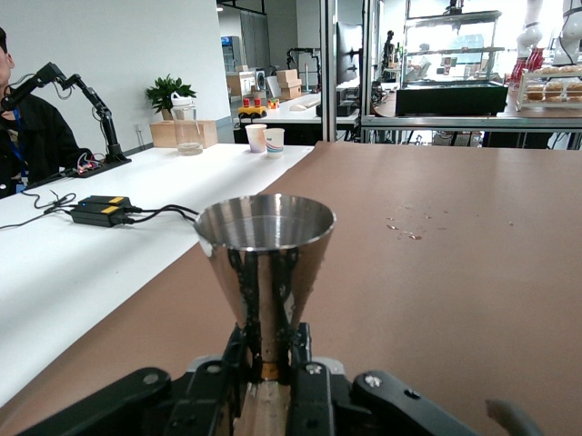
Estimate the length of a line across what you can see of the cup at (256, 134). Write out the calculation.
Real span ~ 9.6 cm
Edge pixels: (256, 123), (256, 152)
Apparent span = 152 - 123 = 29 px
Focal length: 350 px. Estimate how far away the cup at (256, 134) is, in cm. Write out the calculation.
Distance from the camera = focal length * real span / apparent span = 350 * 9.6 / 29 = 115.9 cm
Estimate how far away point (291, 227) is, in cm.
13.8
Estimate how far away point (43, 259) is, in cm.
61.4
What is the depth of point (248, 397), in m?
0.135
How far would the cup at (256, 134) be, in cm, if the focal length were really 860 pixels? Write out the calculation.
Distance from the camera = focal length * real span / apparent span = 860 * 9.6 / 29 = 284.7 cm
